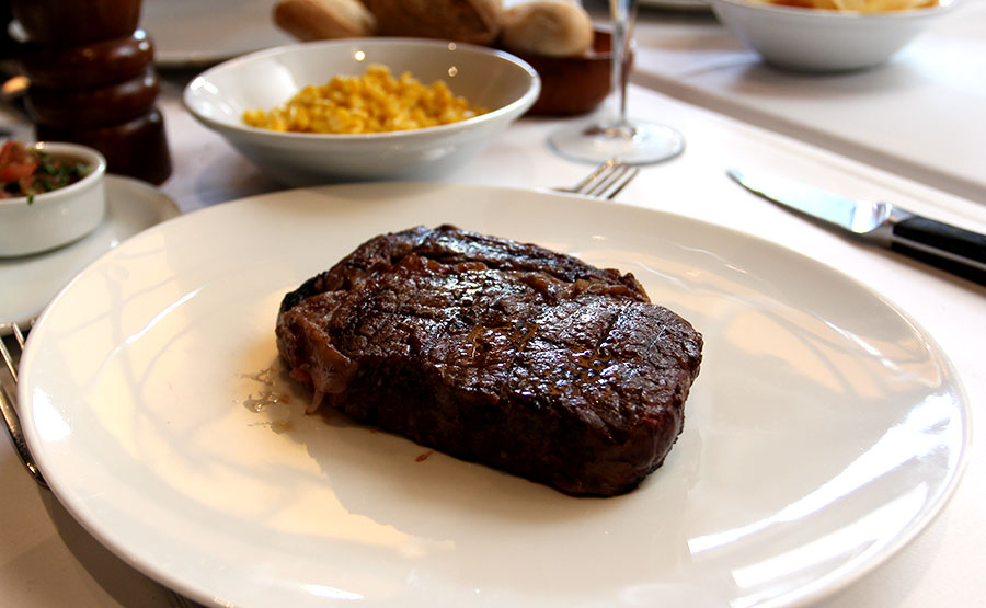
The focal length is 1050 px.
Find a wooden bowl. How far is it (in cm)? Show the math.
Position in the image: (573, 79)
Endpoints: (528, 111), (628, 56)
Size in pixels = √((628 − 528)² + (111 − 56)²) = 114 px
Actual size ≈ 6.1 cm
Distance = focal length × actual size ÷ size in pixels = 1050 × 6.1 ÷ 114 = 56.2 cm
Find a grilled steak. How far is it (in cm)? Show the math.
Position in the image: (496, 354)
Endpoints: (283, 301), (684, 400)
Size in pixels = √((684 − 283)² + (400 − 301)²) = 413 px
Actual size ≈ 13.0 cm
Distance = focal length × actual size ÷ size in pixels = 1050 × 13.0 ÷ 413 = 33.1 cm
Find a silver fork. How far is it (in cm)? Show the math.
Position in the image: (605, 180)
Endpoints: (559, 191), (639, 168)
Size in pixels = √((639 − 559)² + (191 − 168)²) = 83 px
Actual size ≈ 3.8 cm
Distance = focal length × actual size ÷ size in pixels = 1050 × 3.8 ÷ 83 = 48.1 cm
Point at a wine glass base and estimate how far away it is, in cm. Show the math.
Position in the image: (618, 142)
Endpoints: (548, 141), (684, 144)
Size in pixels = √((684 − 548)² + (144 − 141)²) = 136 px
Actual size ≈ 7.0 cm
Distance = focal length × actual size ÷ size in pixels = 1050 × 7.0 ÷ 136 = 54.0 cm
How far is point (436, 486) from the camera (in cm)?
31.7
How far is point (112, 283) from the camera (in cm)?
36.9
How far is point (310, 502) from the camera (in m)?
0.309
